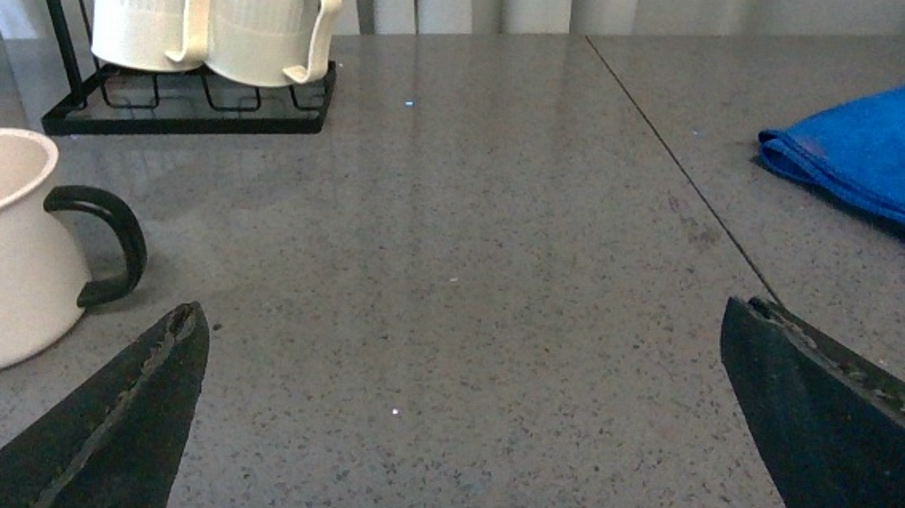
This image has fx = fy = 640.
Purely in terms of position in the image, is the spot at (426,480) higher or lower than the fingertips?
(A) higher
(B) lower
B
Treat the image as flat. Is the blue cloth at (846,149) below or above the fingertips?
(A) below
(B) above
B
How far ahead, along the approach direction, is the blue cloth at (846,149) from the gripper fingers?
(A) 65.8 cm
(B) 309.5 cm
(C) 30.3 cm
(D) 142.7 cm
C
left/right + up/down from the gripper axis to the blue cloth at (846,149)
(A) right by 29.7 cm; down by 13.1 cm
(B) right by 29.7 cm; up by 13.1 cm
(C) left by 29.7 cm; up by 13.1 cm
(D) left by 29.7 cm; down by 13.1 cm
A
